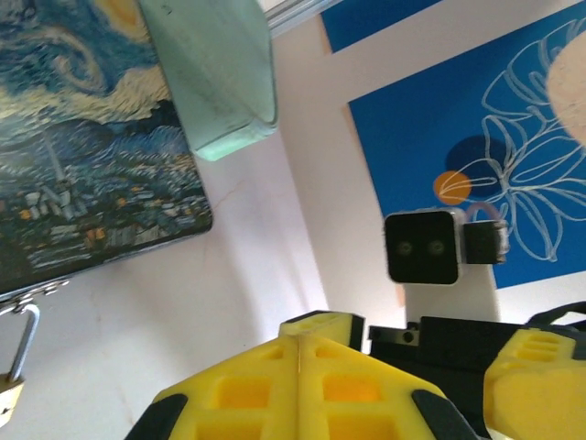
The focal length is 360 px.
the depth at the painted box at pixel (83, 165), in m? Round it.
0.17 m

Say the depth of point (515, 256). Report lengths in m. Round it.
0.60 m

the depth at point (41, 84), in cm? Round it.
16 cm

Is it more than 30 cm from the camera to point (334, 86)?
yes

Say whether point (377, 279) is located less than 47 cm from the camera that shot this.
no

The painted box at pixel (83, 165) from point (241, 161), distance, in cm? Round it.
34 cm

